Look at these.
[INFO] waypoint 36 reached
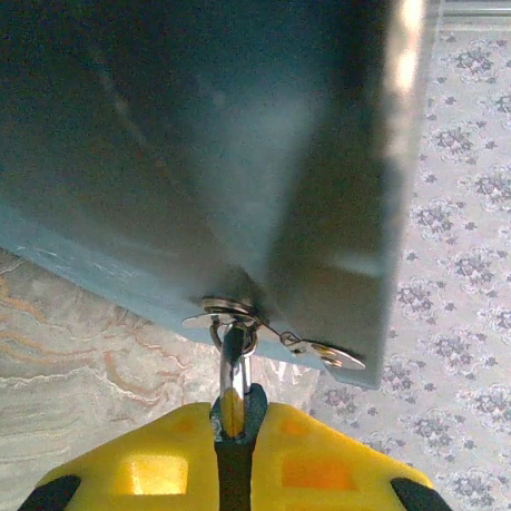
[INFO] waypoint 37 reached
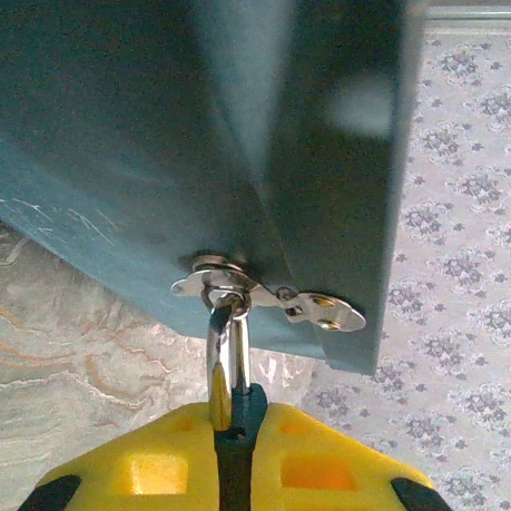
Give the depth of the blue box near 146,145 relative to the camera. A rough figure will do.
Close to 6 centimeters.
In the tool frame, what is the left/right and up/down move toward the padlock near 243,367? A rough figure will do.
Move 0 centimeters to the right and 2 centimeters up to align with the padlock near 243,367.
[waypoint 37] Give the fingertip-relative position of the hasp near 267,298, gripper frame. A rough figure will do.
It needs 1 centimeter to the right, 2 centimeters up and 2 centimeters forward.
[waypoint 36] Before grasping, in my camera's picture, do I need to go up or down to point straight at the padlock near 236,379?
I'd say up.
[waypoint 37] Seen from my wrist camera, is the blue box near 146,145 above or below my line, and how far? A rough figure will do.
6 centimeters up in the wrist view.
